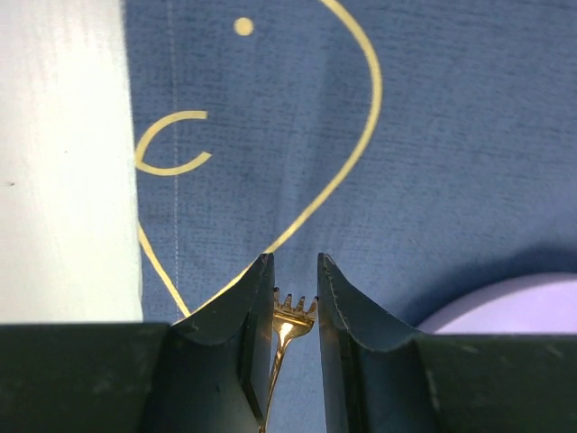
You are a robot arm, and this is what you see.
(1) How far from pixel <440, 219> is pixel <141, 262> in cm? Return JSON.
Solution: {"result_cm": 16.2}
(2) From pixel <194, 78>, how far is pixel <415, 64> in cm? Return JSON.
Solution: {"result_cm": 9.4}
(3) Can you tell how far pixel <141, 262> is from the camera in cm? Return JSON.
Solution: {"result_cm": 18.5}
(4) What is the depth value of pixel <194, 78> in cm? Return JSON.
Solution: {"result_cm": 14.4}
